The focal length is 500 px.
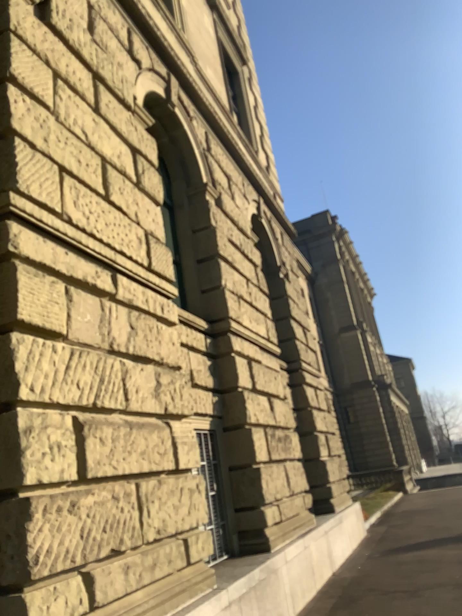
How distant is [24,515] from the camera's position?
2939 mm

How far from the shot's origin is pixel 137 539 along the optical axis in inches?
148

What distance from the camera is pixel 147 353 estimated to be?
4.73m

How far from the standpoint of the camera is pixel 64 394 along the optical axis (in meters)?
3.50

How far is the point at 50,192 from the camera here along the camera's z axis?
3984 millimetres

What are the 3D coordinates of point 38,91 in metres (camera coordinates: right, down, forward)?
(-1.63, -1.79, 4.31)

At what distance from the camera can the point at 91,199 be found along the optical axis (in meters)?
4.57

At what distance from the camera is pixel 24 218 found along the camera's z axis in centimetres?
358

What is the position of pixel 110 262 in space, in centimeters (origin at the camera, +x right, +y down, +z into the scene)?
(-108, -36, 459)

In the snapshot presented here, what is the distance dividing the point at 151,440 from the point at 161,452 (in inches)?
7.5

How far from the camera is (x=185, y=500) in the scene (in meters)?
4.69

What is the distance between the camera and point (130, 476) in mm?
3955

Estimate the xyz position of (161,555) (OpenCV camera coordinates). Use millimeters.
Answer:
(-548, 2030, 4027)

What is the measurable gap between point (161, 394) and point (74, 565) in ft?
6.01

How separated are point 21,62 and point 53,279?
1906 mm
